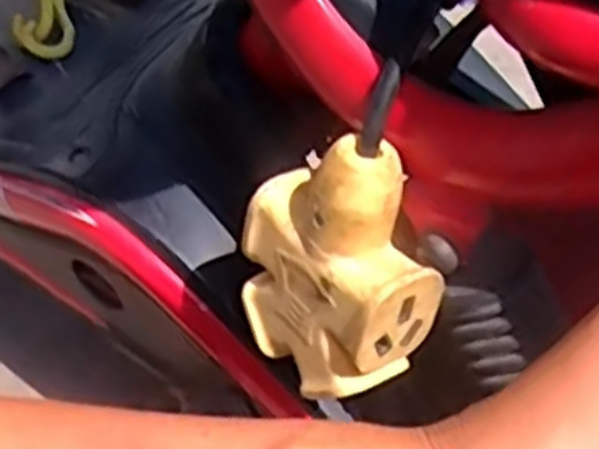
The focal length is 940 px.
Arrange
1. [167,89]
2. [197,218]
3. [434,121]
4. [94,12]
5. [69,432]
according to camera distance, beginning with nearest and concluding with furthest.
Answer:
[69,432], [434,121], [197,218], [167,89], [94,12]

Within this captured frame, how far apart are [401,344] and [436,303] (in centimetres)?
2.2

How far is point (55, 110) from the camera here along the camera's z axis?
603 millimetres

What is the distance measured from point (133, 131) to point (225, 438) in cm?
30.9

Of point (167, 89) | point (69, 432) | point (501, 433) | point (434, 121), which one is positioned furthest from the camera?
point (167, 89)

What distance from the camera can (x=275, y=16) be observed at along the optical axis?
38.4 centimetres

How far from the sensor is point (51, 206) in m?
0.529

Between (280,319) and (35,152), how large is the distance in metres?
0.236

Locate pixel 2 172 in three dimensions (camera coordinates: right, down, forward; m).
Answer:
(-0.183, -0.032, 0.574)

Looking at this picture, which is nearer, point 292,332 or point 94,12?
point 292,332

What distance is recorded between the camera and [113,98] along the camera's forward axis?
572mm

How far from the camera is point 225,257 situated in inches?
19.53

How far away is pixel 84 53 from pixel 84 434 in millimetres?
442

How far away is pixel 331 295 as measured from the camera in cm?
37.4

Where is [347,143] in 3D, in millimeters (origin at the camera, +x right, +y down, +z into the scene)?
(18, -31, 363)

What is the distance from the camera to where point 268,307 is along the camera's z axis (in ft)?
1.360

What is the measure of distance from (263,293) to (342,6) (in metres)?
0.129

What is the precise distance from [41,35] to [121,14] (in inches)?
2.60

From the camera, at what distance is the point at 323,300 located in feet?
1.243

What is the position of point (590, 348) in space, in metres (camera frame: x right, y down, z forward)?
(0.078, 0.034, 0.257)

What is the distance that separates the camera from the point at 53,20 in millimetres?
644

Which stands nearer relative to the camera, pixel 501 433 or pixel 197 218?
pixel 501 433
